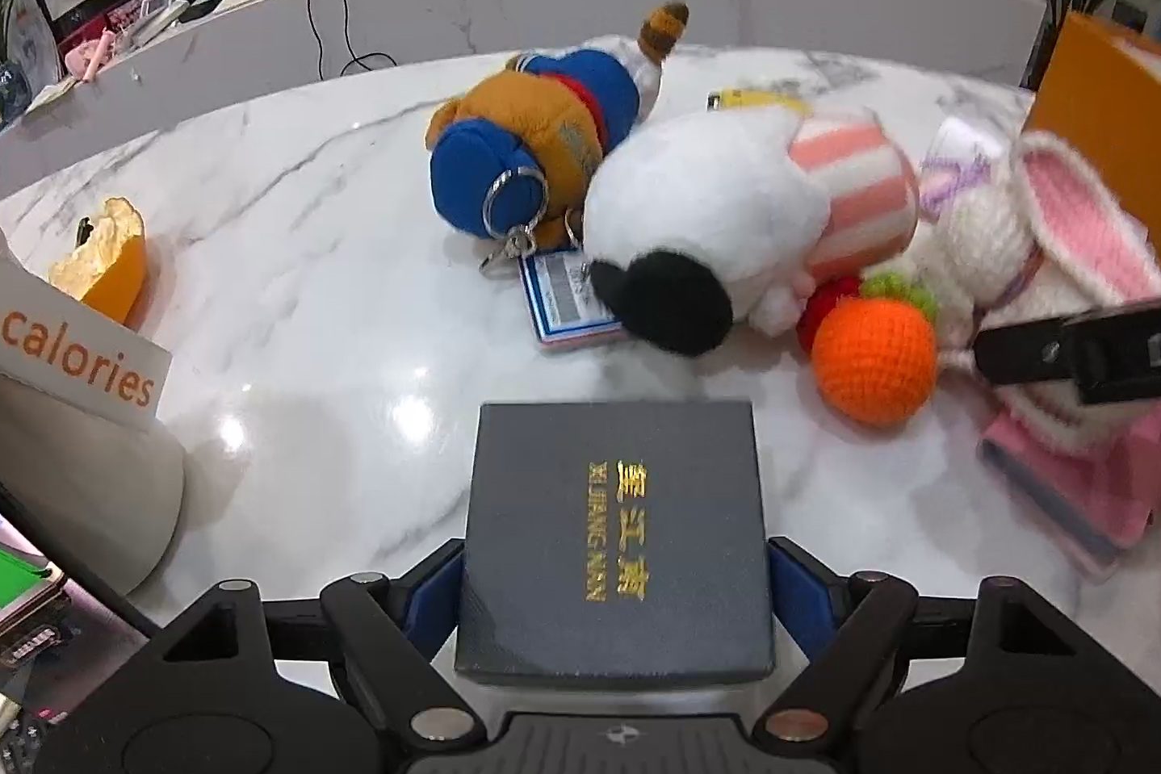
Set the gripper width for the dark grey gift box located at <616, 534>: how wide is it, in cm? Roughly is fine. approximately 7 centimeters
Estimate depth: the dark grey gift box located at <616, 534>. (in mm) approximately 133 millimeters
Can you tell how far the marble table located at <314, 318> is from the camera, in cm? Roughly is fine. approximately 23 centimeters
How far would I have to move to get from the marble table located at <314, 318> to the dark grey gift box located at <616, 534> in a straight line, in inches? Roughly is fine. approximately 7 inches
